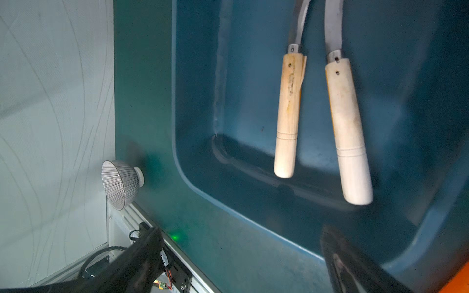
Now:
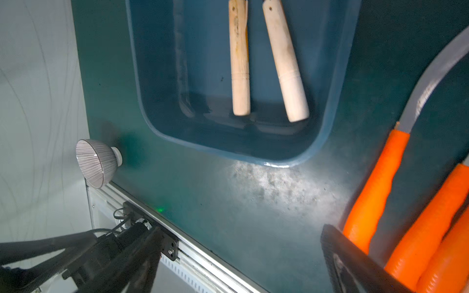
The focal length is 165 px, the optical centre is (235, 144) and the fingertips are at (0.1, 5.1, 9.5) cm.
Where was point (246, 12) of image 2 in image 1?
[304, 68]
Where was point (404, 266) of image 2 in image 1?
out of view
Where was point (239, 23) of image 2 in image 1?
[295, 81]
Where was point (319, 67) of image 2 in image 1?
[393, 142]
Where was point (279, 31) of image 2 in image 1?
[345, 100]
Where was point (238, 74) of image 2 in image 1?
[285, 134]
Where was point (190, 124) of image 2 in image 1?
[220, 174]
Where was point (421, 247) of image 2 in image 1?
out of view
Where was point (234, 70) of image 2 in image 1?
[281, 129]
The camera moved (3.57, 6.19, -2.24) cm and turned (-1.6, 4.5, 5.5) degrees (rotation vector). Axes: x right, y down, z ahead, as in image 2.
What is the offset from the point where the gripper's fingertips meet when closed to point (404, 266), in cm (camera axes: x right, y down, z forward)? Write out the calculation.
Same point in image 1: out of view, so can't triangulate
Depth ≈ 18.1 cm
Right of the camera ≈ 18.7 cm
Down from the camera ≈ 12.6 cm
Offset = (right, down, depth) − fingertips = (18.7, 12.6, 18.1) − (0.1, 5.1, 9.5) = (18.6, 7.5, 8.6) cm
Between the fingers? no
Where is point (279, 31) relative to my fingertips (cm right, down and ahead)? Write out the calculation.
Same point in image 1: (345, 100)
Lens distortion: small, but non-square pixels can throw off triangulation
Depth ≈ 17.3 cm
Right of the camera ≈ 4.6 cm
Down from the camera ≈ -11.1 cm
Offset = (right, down, depth) − fingertips = (4.6, -11.1, 17.3) − (0.1, 5.1, 9.5) = (4.5, -16.2, 7.8) cm
Between the fingers? no
